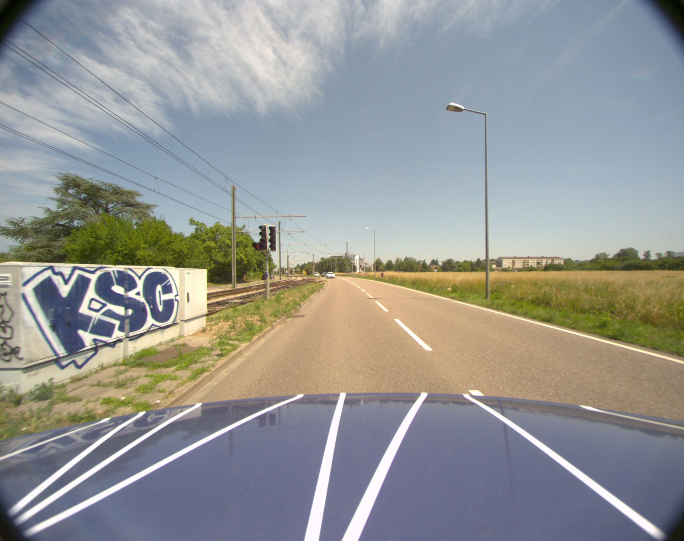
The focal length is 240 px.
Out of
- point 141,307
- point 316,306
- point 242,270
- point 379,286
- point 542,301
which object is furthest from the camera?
point 242,270

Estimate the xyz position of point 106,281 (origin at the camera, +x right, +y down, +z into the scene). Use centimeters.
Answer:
(-334, 12, 339)

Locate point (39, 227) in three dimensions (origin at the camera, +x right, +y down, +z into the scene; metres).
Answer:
(-38.91, -5.84, 30.72)

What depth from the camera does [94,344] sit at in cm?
323

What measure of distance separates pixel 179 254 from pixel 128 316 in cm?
2450

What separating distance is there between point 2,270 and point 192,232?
96.3 feet

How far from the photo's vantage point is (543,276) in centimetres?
1511

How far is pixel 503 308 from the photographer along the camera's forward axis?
9147mm

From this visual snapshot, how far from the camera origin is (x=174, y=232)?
23406 mm

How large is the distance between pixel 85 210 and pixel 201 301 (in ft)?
128

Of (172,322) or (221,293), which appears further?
(221,293)

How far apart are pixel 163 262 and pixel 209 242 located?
14.4m

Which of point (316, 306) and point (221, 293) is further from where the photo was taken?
point (221, 293)

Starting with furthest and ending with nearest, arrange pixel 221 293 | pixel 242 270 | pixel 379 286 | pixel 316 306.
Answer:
pixel 242 270 → pixel 379 286 → pixel 221 293 → pixel 316 306

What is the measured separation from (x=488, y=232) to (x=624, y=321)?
5.33 metres

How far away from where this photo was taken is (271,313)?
8.22 m

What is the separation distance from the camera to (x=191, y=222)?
37.1 metres

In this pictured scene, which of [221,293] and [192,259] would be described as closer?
[221,293]

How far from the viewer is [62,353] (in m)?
2.85

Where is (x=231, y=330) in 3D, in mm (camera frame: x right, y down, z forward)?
(-2605, 1335, 5585)

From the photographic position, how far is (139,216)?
111ft

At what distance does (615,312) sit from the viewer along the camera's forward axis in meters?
6.40

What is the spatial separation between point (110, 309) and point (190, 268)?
2639cm
